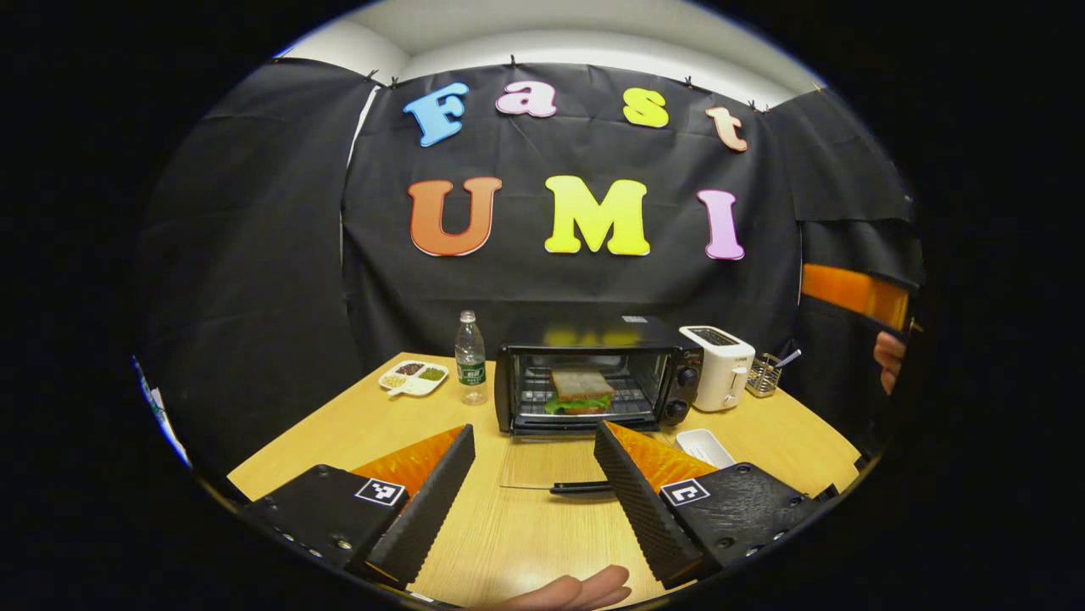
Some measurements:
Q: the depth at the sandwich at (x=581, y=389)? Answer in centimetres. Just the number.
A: 44.9
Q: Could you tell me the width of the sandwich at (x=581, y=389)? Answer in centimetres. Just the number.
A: 10.4
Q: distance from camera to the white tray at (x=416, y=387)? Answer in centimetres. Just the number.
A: 54.3
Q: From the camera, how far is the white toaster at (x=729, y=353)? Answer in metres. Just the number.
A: 0.425
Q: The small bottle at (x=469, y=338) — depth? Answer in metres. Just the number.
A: 0.514
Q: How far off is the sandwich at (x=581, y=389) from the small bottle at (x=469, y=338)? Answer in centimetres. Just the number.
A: 24.0
